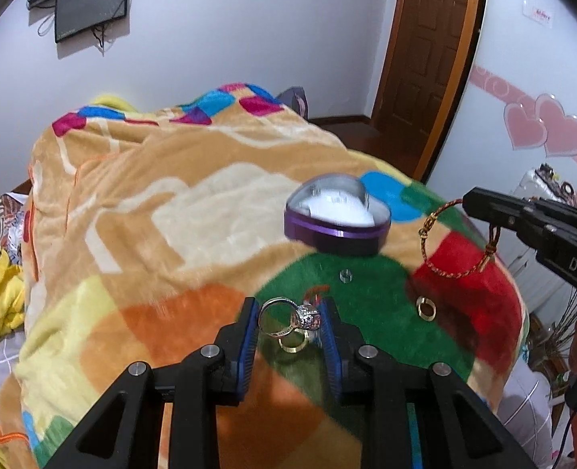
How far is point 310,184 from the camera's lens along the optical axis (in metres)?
0.262

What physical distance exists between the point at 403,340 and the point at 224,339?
0.142 metres

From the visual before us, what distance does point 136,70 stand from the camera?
2.963ft

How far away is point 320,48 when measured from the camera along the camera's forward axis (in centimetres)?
137.4

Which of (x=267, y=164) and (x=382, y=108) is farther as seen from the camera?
(x=382, y=108)

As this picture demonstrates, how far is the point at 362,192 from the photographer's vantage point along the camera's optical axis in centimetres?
25.4

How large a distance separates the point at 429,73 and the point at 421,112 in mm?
333

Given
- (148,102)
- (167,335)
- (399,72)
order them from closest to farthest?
(167,335) < (148,102) < (399,72)

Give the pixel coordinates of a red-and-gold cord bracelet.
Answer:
(456, 241)

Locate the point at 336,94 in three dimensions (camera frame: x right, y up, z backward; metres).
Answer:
(0.384, 1.147, -1.759)

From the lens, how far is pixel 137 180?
0.269 metres

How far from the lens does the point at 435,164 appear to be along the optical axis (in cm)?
108.1

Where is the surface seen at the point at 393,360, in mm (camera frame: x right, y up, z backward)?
(35, -42, -69)

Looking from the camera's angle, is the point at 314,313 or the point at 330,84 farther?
the point at 330,84

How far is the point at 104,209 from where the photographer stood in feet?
0.774

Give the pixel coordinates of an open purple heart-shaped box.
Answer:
[336,221]

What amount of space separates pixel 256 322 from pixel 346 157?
1.034 ft

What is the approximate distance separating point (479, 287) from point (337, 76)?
76.11 inches

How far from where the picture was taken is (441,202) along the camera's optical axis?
1.054 feet
